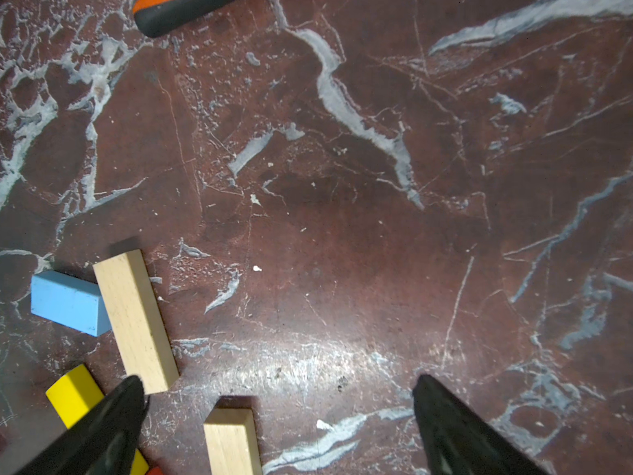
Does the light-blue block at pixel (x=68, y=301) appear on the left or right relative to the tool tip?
left

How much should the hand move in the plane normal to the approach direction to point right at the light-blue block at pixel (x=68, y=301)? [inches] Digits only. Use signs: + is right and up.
[-5.9, -1.6]

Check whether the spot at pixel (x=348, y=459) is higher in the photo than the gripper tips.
no

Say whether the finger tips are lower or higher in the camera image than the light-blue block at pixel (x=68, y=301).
lower

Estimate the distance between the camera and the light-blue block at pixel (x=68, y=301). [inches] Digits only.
7.6

